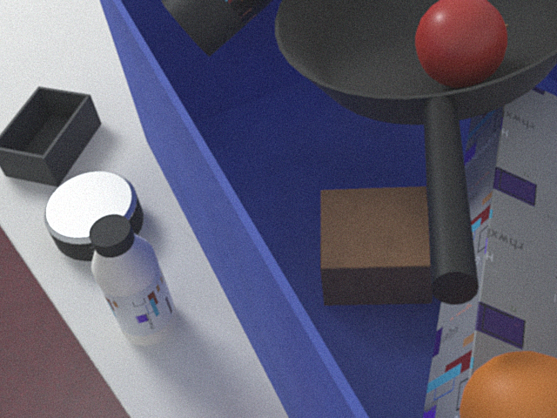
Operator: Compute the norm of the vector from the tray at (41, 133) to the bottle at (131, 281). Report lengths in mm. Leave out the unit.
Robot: 311
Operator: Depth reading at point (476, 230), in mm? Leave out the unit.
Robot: 473
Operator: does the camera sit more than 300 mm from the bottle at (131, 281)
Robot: Yep
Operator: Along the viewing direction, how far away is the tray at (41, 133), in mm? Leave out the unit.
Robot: 775
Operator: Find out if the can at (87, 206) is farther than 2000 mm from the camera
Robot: Nope
